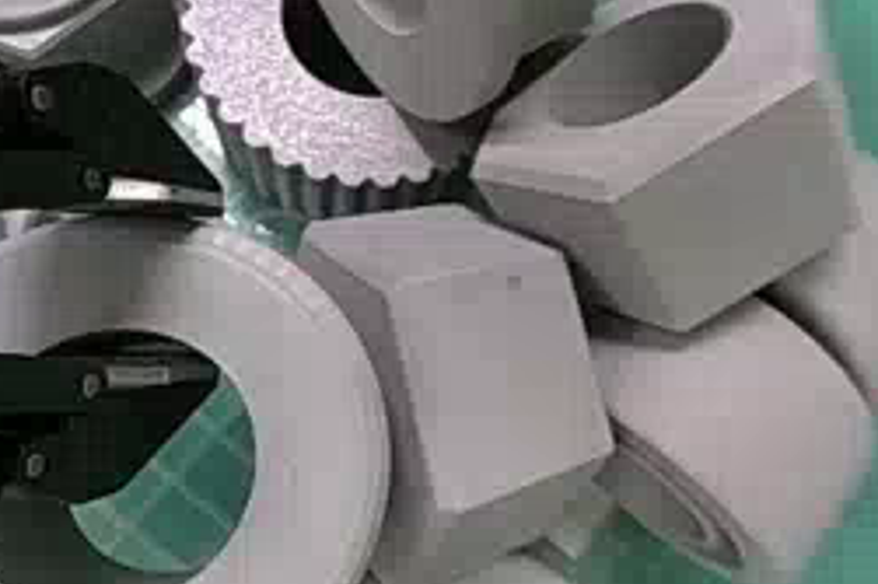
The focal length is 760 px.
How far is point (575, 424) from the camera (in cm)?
17.2
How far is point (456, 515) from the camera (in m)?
0.157
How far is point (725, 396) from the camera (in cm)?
18.1
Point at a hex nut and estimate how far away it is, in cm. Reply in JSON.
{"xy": [662, 162], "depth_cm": 15.2}
